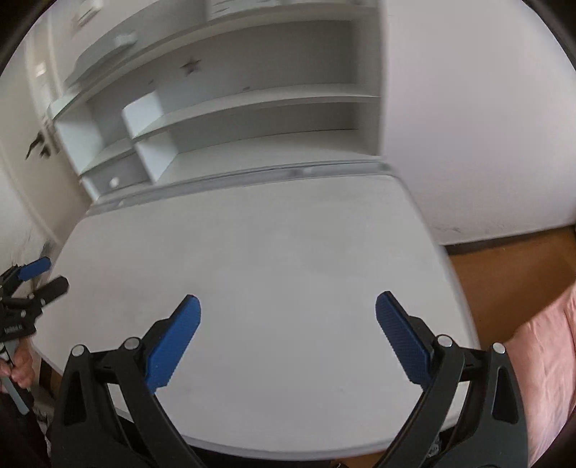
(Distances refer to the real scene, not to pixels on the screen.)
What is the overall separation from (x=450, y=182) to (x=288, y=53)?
680 millimetres

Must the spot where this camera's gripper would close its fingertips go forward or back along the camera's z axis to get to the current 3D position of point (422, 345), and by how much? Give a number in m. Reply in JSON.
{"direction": "back", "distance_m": 0.065}

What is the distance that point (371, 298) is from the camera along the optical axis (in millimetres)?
215

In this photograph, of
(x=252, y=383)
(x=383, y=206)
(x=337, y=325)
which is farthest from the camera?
(x=383, y=206)

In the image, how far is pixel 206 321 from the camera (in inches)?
8.60

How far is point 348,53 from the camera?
34.9 cm

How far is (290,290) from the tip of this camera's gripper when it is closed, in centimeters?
10.7

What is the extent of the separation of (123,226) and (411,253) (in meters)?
0.50

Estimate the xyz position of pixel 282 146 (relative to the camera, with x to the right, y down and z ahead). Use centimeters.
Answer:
(-1.8, -20.0, 46.4)

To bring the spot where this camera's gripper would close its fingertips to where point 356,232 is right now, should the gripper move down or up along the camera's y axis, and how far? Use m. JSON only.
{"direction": "up", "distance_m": 0.042}

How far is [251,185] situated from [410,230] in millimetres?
264

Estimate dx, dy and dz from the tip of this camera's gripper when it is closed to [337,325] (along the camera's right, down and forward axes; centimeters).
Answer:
(4.5, 5.1, 7.2)

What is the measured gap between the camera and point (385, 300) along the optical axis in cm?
9.8

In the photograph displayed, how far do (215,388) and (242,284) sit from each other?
0.398 feet

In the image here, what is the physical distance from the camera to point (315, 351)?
7.35 inches

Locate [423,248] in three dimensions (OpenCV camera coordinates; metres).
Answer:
(0.169, 0.016, 0.245)

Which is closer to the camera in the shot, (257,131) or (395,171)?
(395,171)

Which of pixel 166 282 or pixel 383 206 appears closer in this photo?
pixel 166 282

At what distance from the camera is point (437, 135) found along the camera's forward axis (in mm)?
520

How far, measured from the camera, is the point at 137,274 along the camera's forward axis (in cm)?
27.0

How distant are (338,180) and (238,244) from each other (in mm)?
194

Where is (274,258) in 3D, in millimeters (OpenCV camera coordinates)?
(-19, 26, 265)

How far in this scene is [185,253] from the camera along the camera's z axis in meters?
0.29

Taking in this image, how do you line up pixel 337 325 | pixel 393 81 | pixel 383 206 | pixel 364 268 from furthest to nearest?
pixel 393 81 > pixel 383 206 > pixel 364 268 > pixel 337 325

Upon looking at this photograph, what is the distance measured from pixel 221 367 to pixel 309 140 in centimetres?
46.1

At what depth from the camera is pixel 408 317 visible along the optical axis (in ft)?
0.27

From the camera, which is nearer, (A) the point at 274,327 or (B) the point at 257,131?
(A) the point at 274,327
